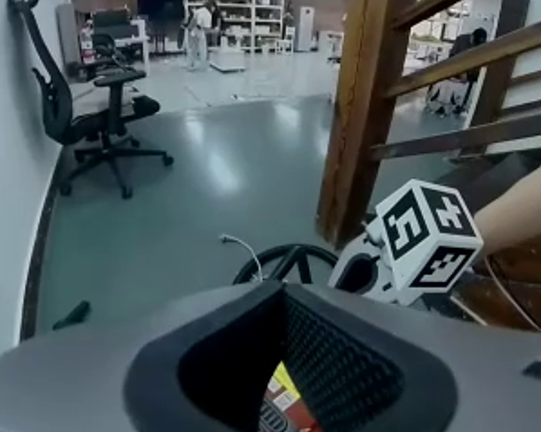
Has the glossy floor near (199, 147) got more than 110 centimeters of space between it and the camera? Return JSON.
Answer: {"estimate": true}
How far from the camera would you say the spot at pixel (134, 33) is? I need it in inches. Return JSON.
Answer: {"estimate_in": 146.5}
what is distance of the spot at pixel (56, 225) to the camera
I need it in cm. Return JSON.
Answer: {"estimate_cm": 119.4}
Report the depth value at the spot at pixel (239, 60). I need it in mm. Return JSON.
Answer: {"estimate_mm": 4517}
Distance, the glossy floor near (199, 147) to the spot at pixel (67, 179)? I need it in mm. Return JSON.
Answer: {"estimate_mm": 900}
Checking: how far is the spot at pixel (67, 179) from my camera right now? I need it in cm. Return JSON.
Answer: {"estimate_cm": 135.2}
